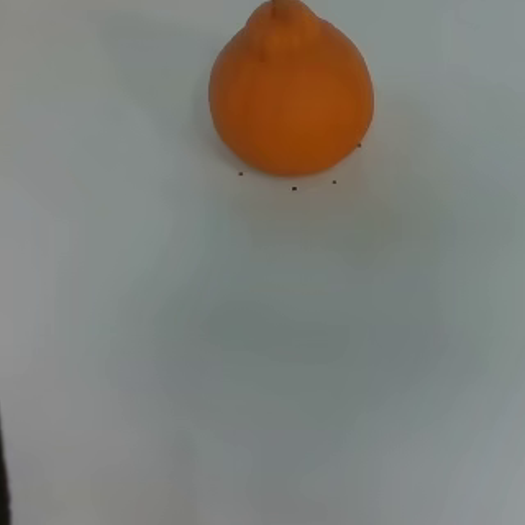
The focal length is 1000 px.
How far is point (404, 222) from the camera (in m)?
0.436
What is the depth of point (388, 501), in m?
0.347
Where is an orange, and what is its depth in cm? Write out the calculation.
Position in the image: (289, 94)
Edges: (229, 41), (354, 153)
Size in pixels = sqrt((354 - 229)**2 + (153 - 41)**2) = 168 px
Physical size ~ 7.5 cm
Depth = focal length * physical size / size in pixels = 1000 * 7.5 / 168 = 44.6 cm
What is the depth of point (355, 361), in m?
0.385
